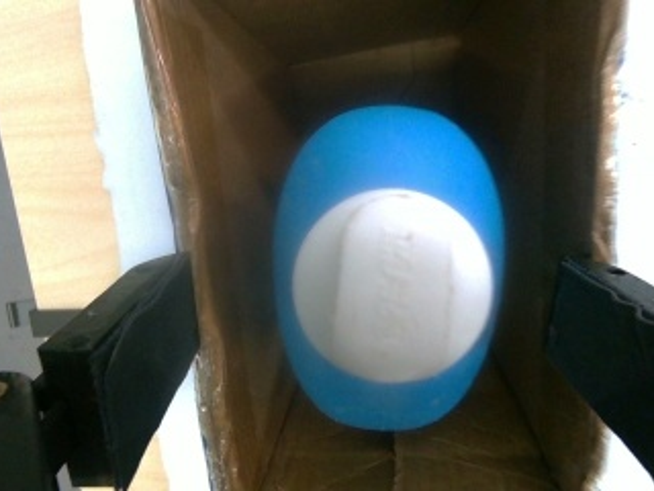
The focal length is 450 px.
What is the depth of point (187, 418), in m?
0.30
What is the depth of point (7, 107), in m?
0.30
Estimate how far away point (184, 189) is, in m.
0.11
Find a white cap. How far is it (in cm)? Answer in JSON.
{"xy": [391, 266], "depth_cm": 7.8}
